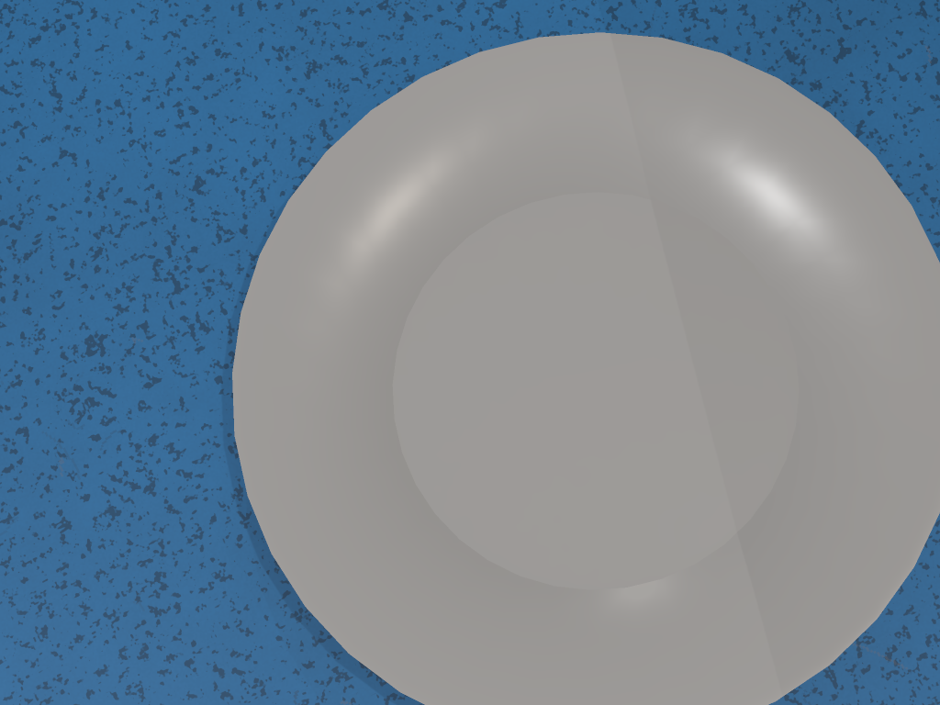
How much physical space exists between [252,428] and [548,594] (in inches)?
3.22

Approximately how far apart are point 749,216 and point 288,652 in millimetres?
155

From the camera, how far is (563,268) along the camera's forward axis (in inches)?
24.22

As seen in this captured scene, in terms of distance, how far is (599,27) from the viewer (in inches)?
24.90

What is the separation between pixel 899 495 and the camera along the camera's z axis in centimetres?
58.8

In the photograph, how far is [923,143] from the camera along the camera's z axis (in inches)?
24.38

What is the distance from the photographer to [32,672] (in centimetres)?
60.8

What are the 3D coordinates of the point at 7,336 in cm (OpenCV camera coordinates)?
(-11.6, -0.4, 62.7)

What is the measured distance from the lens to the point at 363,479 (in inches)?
23.72

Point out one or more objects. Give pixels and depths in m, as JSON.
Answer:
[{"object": "plate", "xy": [594, 382], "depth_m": 0.608}]

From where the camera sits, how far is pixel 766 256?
24.03 inches

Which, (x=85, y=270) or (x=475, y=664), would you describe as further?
(x=85, y=270)

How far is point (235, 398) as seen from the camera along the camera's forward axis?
0.60 m

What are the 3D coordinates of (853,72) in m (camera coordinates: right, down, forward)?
(0.096, -0.070, 0.625)

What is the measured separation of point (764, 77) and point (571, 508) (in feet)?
0.38

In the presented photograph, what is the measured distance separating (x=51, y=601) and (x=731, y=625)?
0.545 ft
